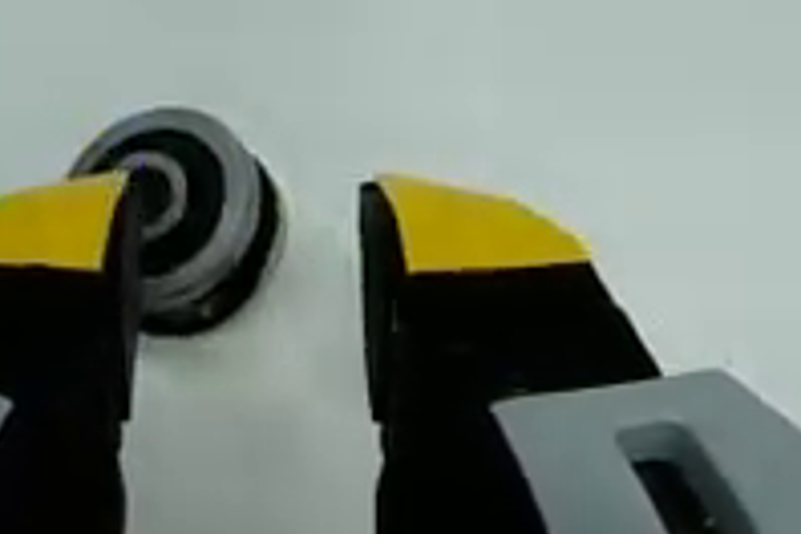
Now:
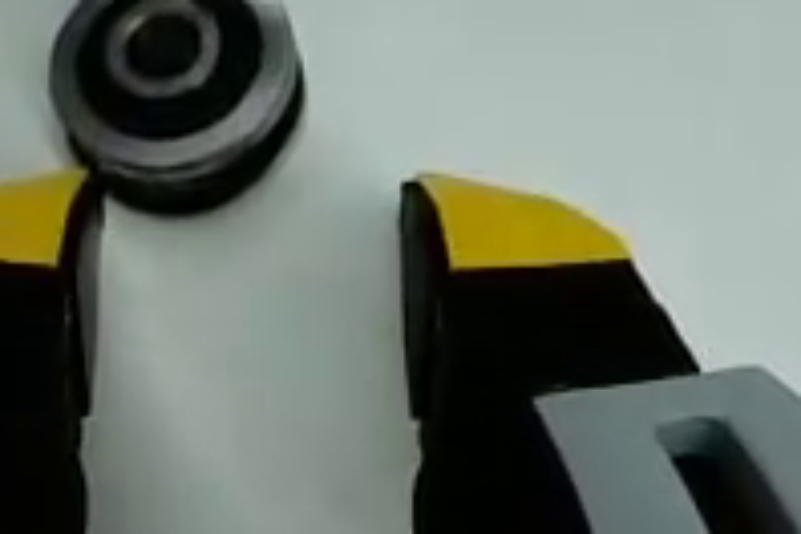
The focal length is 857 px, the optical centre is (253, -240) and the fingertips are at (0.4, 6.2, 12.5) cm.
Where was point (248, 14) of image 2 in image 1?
[210, 154]
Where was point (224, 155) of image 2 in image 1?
[212, 276]
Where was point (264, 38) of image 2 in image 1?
[226, 173]
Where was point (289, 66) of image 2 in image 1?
[253, 188]
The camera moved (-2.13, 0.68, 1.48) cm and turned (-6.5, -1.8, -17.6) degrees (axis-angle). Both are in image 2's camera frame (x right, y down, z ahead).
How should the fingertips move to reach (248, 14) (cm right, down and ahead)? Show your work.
Same point in image 1: (210, 154)
Lens distortion: too large to triangulate
Depth ≈ 13.6 cm
Right of the camera = (x - centre x) · depth / focal length = (248 - 253) · 13.6 / 857 = -0.1 cm
Down from the camera = (y - centre y) · depth / focal length = (14 - (-240)) · 13.6 / 857 = 4.0 cm
From the fingertips = (right, down, depth) - fingertips = (-0.1, 4.0, 13.6) - (0.4, 6.2, 12.5) = (-0.5, -2.2, 1.1) cm
Between the fingers? no
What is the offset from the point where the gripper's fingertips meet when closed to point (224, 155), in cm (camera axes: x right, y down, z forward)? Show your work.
Same point in image 1: (212, 276)
Lens distortion: too large to triangulate
Depth ≈ 12.1 cm
Right of the camera ≈ -0.4 cm
Down from the camera ≈ 6.0 cm
From the fingertips = (right, down, depth) - fingertips = (-0.4, 6.0, 12.1) - (0.4, 6.2, 12.5) = (-0.8, -0.2, -0.4) cm
Between the fingers? yes
